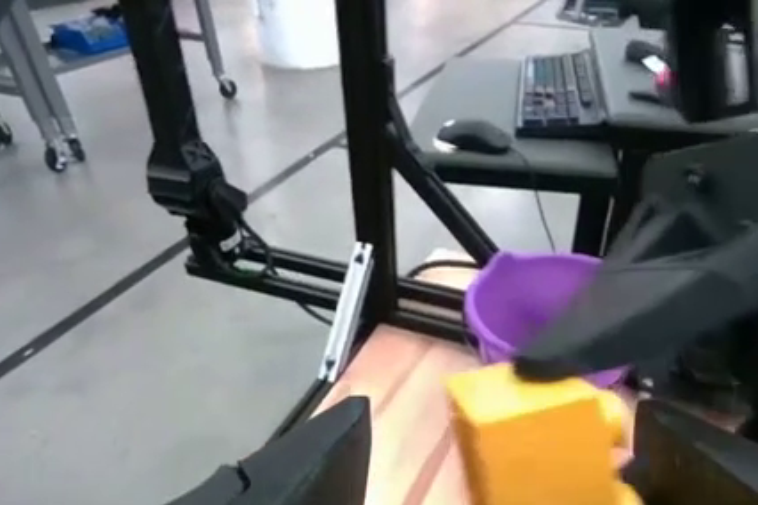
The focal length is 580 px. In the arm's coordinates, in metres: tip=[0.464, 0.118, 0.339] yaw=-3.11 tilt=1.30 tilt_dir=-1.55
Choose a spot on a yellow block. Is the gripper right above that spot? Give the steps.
Yellow block: at (540, 429)
Where the gripper would land: (507, 420)
Offset right in the picture ≈ 0.002 m
Offset up in the picture ≈ -0.016 m
Picture right, in the arm's axes = (cos(yaw), sin(yaw)) = (cos(-3.11), sin(-3.11)) = (-1.000, -0.032)
Picture up, in the arm's axes = (-sin(yaw), cos(yaw)) = (0.032, -1.000)
Move = offset right × picture right + offset up × picture up = 0.002 × (-1.000, -0.032) + (-0.016) × (0.032, -1.000) = (-0.003, 0.016) m
Target = tip + move = (0.464, 0.118) + (-0.003, 0.016) = (0.461, 0.134) m
Distance to move = √((-0.003)² + 0.016²) = 0.016 m
Lined up (within 0.02 m)? 0.016 < 0.02, so yes
